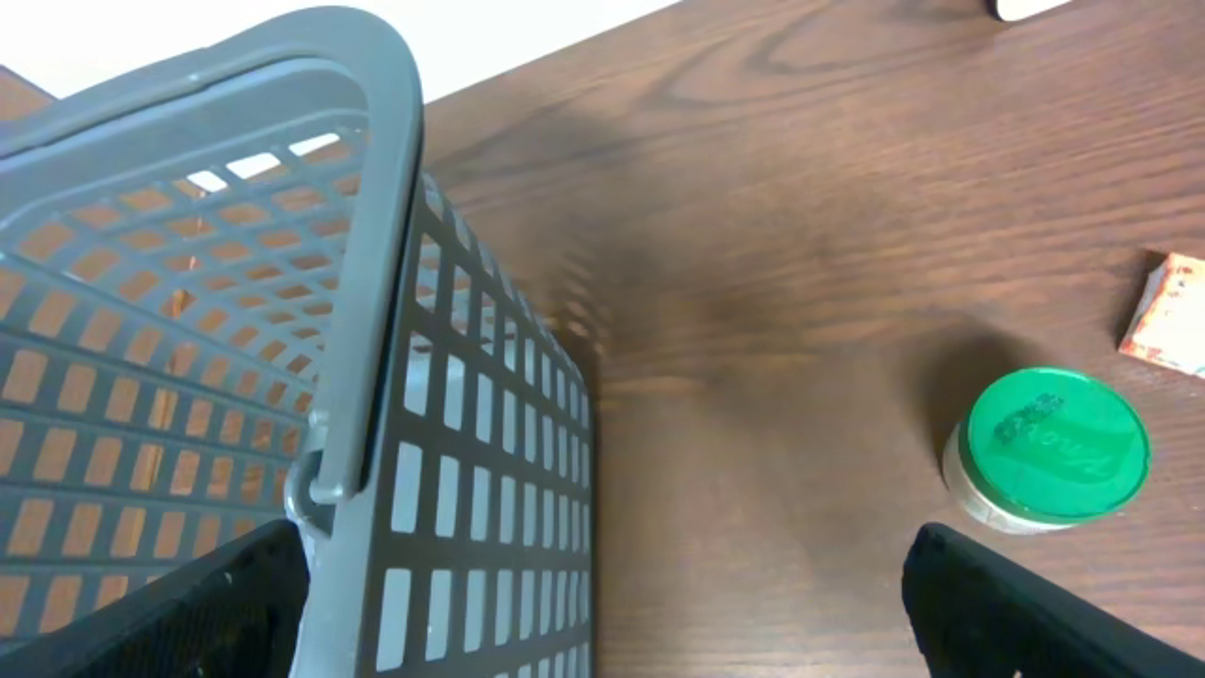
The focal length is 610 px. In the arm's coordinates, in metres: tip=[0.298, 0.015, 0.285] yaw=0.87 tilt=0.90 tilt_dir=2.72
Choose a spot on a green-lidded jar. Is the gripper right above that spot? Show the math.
Green-lidded jar: at (1047, 449)
Spot straight below the gripper: (772, 587)
Gap right in the image: about 0.126 m
Gap up in the image: about 0.052 m
Image right, in the arm's axes = (cos(yaw), sin(yaw)) = (cos(0.87), sin(0.87)) = (0.645, 0.764)
Image up, in the arm's axes = (-sin(yaw), cos(yaw)) = (-0.764, 0.645)
Move = gap right * image right + gap up * image up = 0.126 * (0.645, 0.764) + 0.052 * (-0.764, 0.645) = (0.042, 0.130) m
Goal = tip + move = (0.298, 0.015) + (0.042, 0.130) = (0.340, 0.145) m
Distance to move = sqrt(0.042^2 + 0.130^2) = 0.137 m
Lined up (within 0.02 m)? 0.137 >= 0.02, so no
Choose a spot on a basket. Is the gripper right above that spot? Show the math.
Basket: at (283, 351)
Spot straight below the gripper: (772, 587)
Gap right in the image: about -0.311 m
Gap up in the image: about 0.150 m
Image right, in the arm's axes = (cos(yaw), sin(yaw)) = (cos(0.87), sin(0.87)) = (0.645, 0.764)
Image up, in the arm's axes = (-sin(yaw), cos(yaw)) = (-0.764, 0.645)
Move = gap right * image right + gap up * image up = -0.311 * (0.645, 0.764) + 0.150 * (-0.764, 0.645) = (-0.315, -0.141) m
Goal = tip + move = (0.298, 0.015) + (-0.315, -0.141) = (-0.017, -0.126) m
Distance to move = sqrt((-0.315)^2 + (-0.141)^2) = 0.345 m
Lined up (within 0.02 m)? 0.345 >= 0.02, so no
